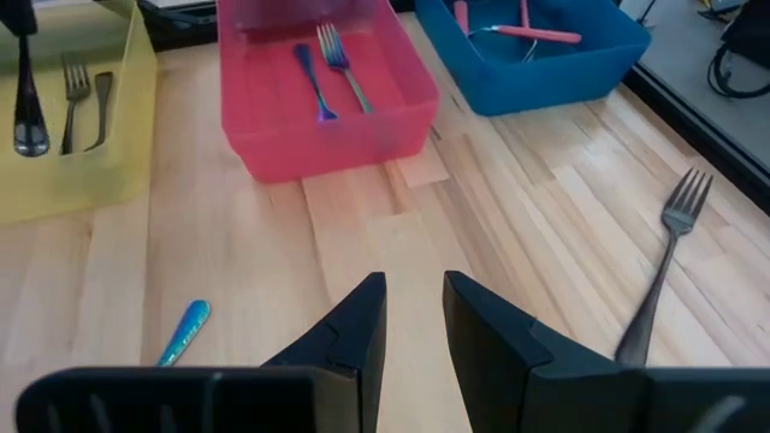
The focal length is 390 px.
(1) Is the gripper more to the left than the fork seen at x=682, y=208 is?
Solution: yes
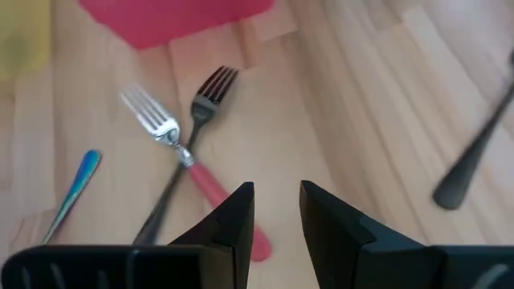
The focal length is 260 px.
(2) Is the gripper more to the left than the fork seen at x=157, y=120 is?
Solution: no
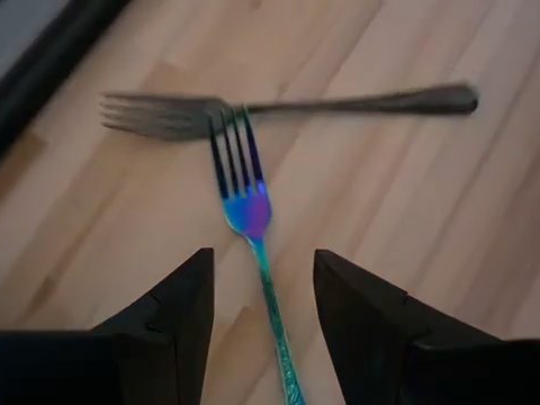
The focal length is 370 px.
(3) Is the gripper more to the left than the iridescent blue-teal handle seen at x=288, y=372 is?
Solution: yes
